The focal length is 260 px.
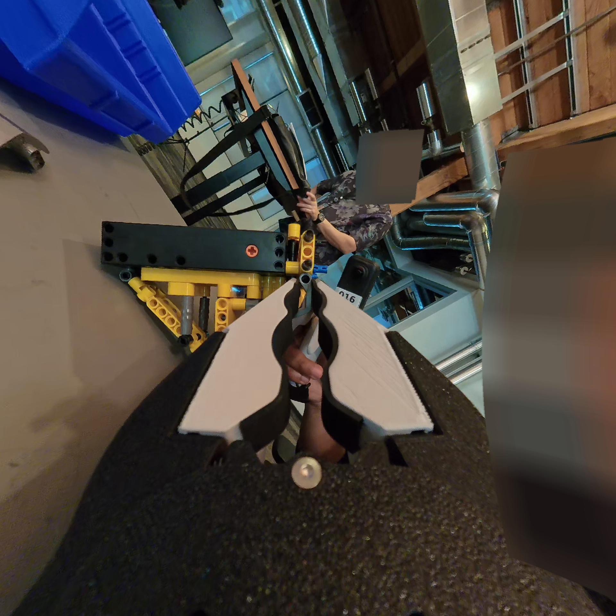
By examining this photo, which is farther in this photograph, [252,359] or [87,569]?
[252,359]

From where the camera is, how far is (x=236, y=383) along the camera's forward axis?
7.6 cm

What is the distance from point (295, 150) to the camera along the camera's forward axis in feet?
4.305

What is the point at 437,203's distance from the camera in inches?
104.67

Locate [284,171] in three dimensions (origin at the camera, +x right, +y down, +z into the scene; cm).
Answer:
(-12.1, -69.9, 132.3)

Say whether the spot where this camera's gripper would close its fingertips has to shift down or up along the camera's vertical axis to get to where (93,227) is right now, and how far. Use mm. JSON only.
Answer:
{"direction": "up", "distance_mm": 38}

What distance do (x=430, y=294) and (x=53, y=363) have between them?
4928mm

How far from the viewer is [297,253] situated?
158mm

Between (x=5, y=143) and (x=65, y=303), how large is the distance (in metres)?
0.075

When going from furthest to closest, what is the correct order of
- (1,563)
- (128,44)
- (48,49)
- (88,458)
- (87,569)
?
(128,44) > (48,49) > (88,458) > (1,563) > (87,569)

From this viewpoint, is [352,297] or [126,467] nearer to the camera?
[126,467]

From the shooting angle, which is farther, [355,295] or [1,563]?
[355,295]

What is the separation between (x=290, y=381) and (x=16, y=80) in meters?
0.307

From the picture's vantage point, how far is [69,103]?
0.194 m

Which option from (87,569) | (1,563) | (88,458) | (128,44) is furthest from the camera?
(128,44)

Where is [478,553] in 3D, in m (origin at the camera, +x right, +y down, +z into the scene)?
(0.028, 0.040, 0.042)

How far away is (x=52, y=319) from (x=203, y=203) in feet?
15.199

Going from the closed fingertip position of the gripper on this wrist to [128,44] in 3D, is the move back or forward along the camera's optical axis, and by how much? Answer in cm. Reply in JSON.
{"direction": "forward", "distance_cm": 12.6}

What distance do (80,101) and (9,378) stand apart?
222 mm

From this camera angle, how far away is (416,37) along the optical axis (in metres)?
2.867

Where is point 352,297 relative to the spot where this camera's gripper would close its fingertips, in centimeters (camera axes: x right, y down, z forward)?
(6.0, 0.0, 19.6)

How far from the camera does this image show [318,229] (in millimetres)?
1637

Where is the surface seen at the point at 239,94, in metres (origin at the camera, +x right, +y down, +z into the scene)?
(-0.354, -1.101, 1.331)

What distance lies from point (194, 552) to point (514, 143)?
3.313 meters

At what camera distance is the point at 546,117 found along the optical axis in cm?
229.0

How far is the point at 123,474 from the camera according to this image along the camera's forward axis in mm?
55

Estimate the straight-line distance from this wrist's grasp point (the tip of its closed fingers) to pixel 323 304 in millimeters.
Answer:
41
